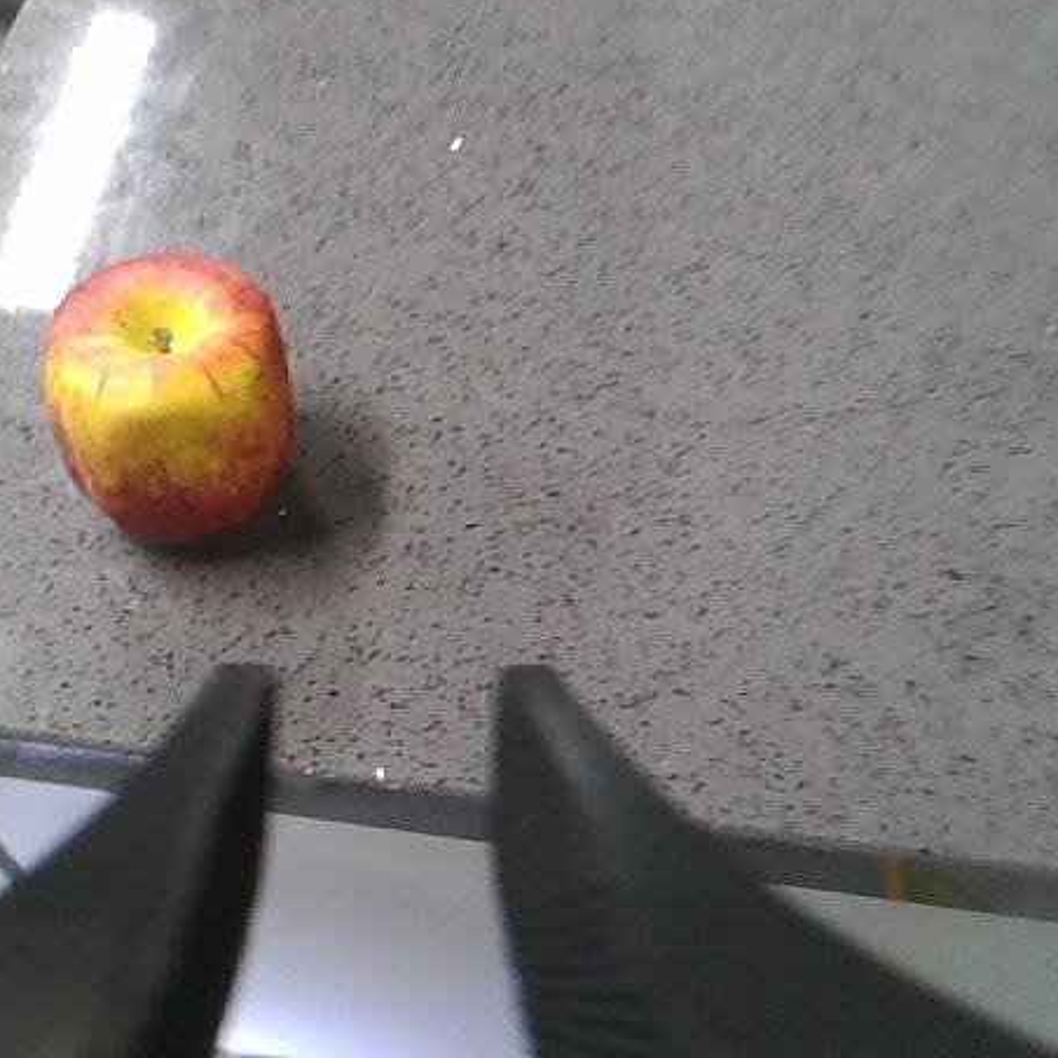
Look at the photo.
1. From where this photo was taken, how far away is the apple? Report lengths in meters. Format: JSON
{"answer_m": 0.295}
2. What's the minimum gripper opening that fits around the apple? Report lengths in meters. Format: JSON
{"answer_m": 0.063}
